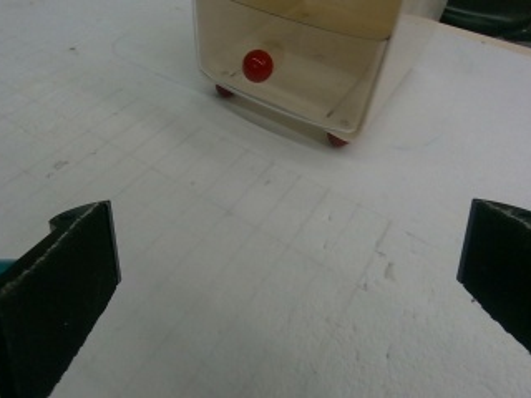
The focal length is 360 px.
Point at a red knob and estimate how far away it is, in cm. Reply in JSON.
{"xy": [258, 68], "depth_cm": 19.6}
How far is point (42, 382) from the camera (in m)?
0.062
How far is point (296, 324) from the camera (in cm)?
16.2
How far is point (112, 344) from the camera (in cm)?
15.3
